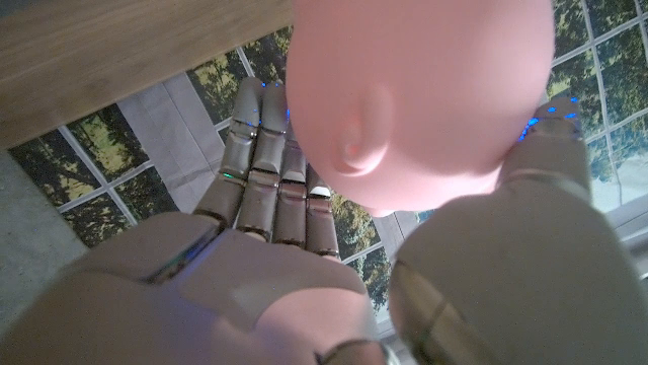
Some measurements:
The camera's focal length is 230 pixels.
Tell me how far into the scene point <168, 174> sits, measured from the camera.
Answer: 0.486m.
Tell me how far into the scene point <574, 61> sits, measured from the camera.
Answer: 0.522m.
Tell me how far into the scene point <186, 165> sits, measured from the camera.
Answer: 0.484m.
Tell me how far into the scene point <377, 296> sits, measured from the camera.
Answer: 0.613m.
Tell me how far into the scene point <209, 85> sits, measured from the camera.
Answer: 0.456m.
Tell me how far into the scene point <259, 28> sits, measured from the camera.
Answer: 0.414m.
